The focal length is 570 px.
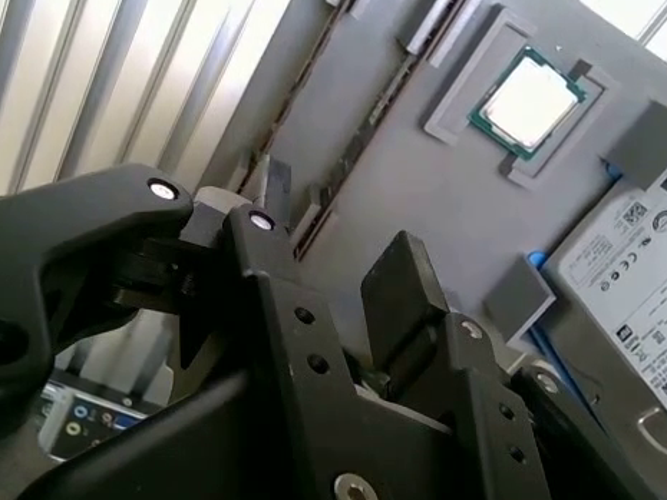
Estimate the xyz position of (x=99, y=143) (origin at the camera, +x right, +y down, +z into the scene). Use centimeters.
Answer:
(-10.7, -4.9, 25.5)

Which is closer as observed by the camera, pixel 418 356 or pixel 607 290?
pixel 418 356

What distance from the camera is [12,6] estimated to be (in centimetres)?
22.4

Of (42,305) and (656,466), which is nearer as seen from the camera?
(42,305)

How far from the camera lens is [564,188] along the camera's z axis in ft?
0.910

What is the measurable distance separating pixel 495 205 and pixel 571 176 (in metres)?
0.038

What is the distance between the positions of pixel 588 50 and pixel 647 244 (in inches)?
3.39

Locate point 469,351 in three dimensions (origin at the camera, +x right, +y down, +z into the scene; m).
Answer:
(0.027, 0.020, 0.114)

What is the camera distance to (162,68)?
0.240 meters

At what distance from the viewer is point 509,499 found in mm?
76

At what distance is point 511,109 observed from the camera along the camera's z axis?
244 mm

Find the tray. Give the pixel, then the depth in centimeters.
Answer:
[459,214], 28.1 centimeters

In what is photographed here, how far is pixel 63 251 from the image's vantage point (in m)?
0.078

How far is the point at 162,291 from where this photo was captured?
109 millimetres

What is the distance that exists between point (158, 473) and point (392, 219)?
0.747ft

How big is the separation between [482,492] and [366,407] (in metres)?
0.019

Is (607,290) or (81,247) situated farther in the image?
(607,290)

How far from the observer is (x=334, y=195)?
250mm
